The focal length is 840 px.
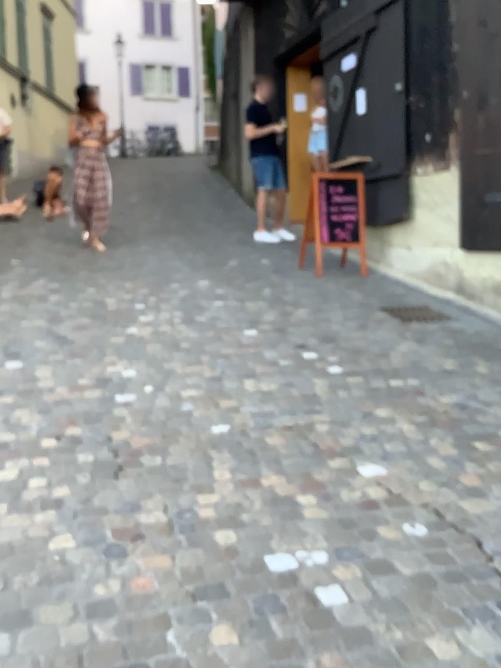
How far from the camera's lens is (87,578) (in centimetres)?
249

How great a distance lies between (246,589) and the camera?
8.08 feet

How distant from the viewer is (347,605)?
94.5 inches

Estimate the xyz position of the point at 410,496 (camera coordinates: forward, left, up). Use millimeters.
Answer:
(3090, -572, -582)

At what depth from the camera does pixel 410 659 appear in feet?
7.12

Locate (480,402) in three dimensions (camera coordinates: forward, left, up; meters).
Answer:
(4.11, -1.10, -0.33)

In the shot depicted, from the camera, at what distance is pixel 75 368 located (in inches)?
179

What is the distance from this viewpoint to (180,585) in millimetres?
2468

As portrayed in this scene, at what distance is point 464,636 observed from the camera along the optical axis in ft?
7.45

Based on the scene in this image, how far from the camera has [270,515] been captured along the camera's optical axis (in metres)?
2.92

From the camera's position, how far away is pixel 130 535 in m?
2.75

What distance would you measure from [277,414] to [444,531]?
4.07 feet

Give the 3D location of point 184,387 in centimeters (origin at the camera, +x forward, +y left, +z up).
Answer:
(428, 34, -27)
